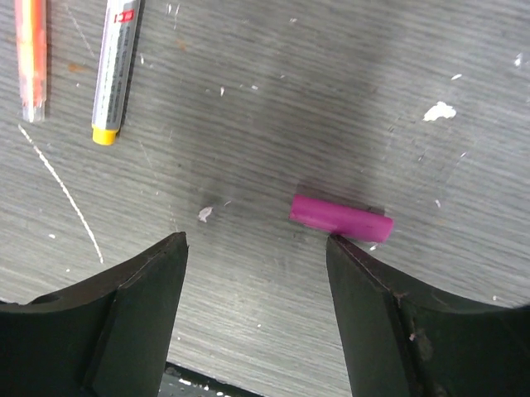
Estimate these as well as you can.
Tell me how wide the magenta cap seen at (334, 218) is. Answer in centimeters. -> Around 1.3 cm.
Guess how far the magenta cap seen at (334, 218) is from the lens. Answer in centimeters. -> Around 13.9 cm.
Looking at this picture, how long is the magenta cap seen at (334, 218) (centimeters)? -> Around 4.3 cm.
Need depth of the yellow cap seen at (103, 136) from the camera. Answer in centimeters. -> Around 13.7 cm.
